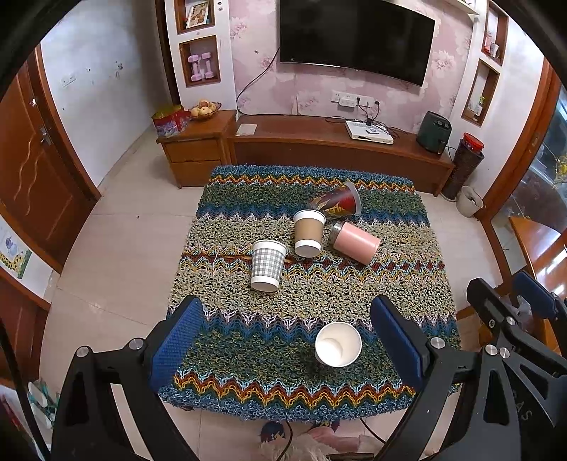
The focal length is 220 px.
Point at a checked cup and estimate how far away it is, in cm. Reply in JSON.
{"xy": [266, 264], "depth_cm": 39.9}
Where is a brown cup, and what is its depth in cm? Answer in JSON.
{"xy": [308, 232], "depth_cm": 43.6}
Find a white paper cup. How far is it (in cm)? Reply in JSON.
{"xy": [338, 344], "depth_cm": 30.5}
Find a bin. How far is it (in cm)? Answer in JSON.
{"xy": [467, 205], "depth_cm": 137.5}
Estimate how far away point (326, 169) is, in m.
0.654
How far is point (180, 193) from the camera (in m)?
1.532
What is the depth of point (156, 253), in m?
1.225
